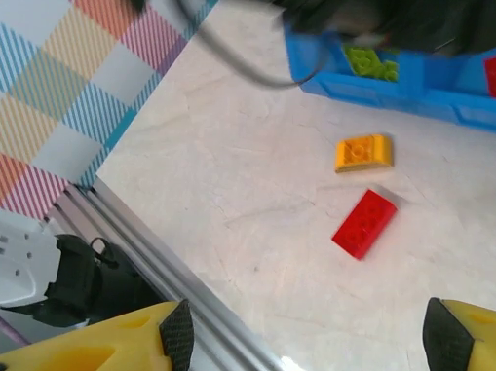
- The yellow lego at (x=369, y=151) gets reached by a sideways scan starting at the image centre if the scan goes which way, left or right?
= right
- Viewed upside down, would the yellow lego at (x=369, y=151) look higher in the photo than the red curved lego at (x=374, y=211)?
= no
